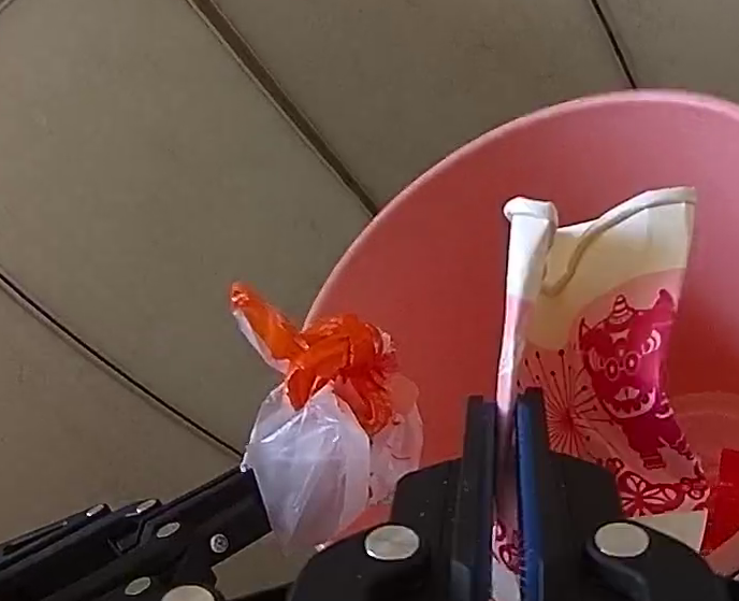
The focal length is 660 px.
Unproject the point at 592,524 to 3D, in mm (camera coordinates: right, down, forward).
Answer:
(30, 32, 86)

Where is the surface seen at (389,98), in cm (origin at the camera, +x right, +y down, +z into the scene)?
(1.8, -21.6, 69.0)

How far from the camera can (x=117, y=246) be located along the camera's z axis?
57.0 centimetres

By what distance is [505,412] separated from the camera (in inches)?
4.51

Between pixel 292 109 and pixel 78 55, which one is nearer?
pixel 78 55

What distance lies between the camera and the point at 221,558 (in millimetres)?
158

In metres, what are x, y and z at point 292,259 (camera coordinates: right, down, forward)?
(-0.086, -0.044, 0.737)

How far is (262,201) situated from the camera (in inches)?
27.97

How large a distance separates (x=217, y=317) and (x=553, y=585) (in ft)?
1.968

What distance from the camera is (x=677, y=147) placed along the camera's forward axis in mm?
246

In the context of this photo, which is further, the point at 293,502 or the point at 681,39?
the point at 681,39

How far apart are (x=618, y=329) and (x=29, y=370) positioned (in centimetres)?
49.7

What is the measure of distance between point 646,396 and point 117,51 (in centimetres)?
59.7

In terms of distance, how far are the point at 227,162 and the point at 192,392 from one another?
237mm

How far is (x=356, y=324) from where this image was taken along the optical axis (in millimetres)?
185

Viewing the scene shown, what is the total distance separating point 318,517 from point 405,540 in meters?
0.091

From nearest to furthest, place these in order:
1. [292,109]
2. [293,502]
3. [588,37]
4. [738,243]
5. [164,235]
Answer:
[293,502], [738,243], [588,37], [164,235], [292,109]

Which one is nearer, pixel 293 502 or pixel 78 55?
pixel 293 502

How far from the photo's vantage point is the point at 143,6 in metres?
0.595

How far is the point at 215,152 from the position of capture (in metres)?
0.663

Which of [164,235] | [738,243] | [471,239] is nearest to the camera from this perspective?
[738,243]

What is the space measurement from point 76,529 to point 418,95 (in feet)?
1.905

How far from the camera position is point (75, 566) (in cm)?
17.7
